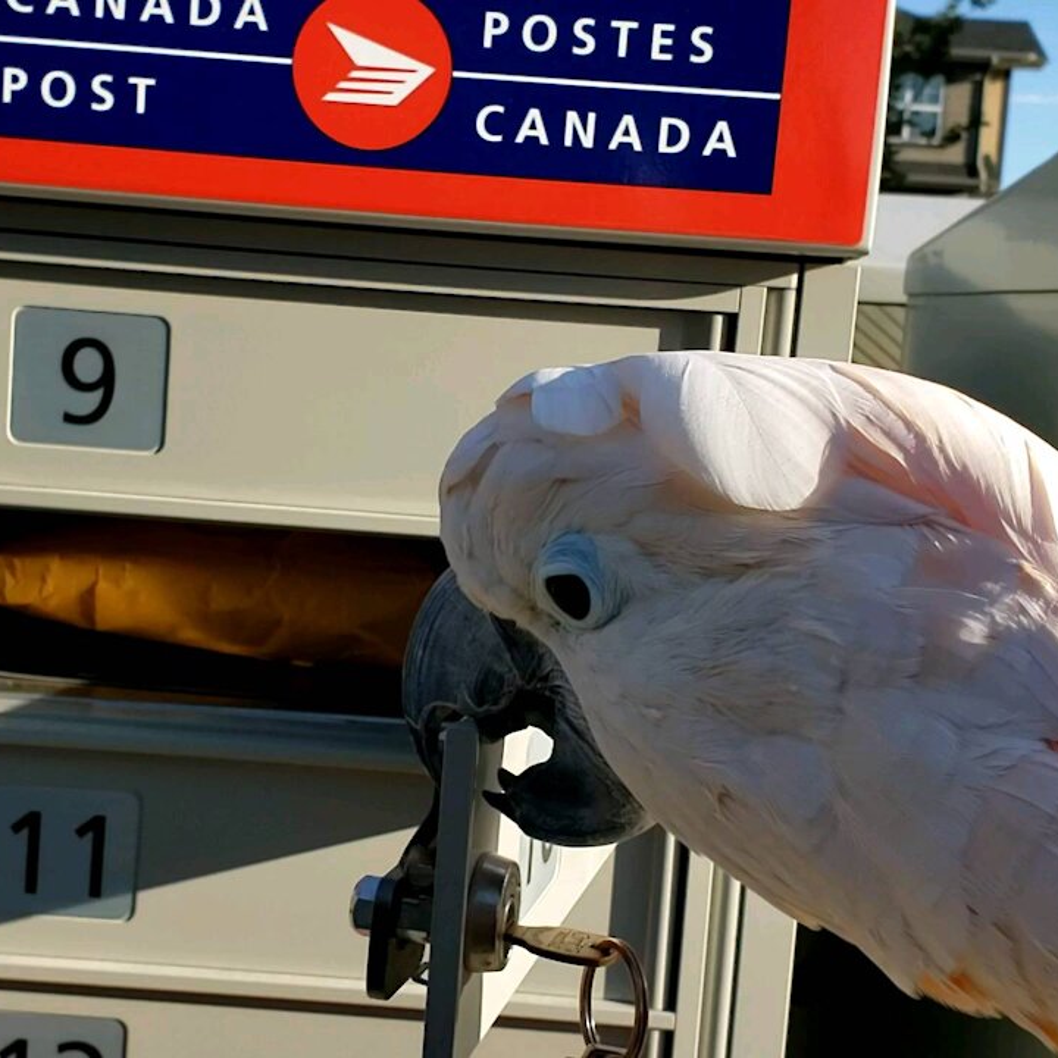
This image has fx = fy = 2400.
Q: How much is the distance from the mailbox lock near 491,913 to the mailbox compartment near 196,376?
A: I get 22.5 cm.
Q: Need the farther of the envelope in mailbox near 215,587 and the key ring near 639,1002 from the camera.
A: The envelope in mailbox is the farther one.
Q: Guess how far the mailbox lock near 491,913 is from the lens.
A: The camera is 65.0 cm from the mailbox lock near 491,913.
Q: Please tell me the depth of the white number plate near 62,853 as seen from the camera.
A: Around 81.3 cm.
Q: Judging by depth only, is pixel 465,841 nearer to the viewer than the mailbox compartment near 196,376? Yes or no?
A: Yes
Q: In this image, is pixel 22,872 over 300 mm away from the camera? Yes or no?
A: Yes
